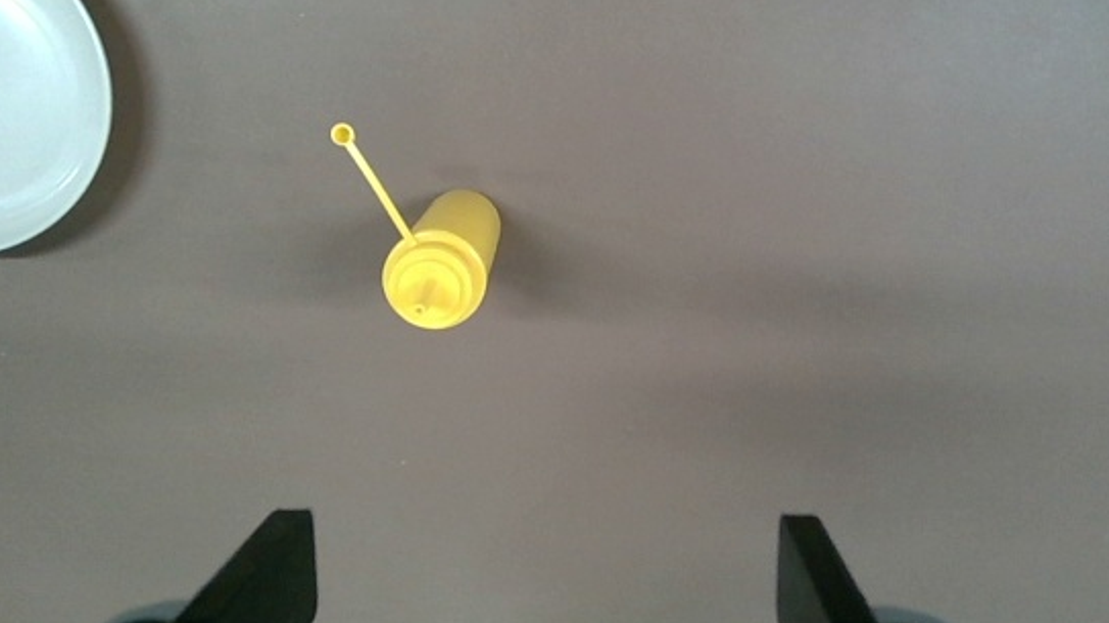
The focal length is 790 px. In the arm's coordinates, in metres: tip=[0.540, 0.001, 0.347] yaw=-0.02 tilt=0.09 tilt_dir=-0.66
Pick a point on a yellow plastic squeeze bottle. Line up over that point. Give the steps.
Yellow plastic squeeze bottle: pixel (440, 262)
Spot straight below the gripper: (543, 245)
Offset right in the image ≈ -0.046 m
Offset up in the image ≈ 0.019 m (as if seen from straight overhead; perspective puts the point's pixel below the landing spot)
Image right, in the arm's axes = (cos(yaw), sin(yaw)) = (cos(-0.02), sin(-0.02)) = (1.000, -0.020)
Image up, in the arm's axes = (-sin(yaw), cos(yaw)) = (0.020, 1.000)
Move = offset right · image right + offset up · image up = -0.046 · (1.000, -0.020) + 0.019 · (0.020, 1.000) = (-0.046, 0.020) m
Target = tip + move = (0.540, 0.001) + (-0.046, 0.020) = (0.494, 0.021) m
Distance to move = √((-0.046)² + 0.020²) = 0.050 m
Already lined up (within 0.02 m)? 0.050 ≥ 0.02, so no
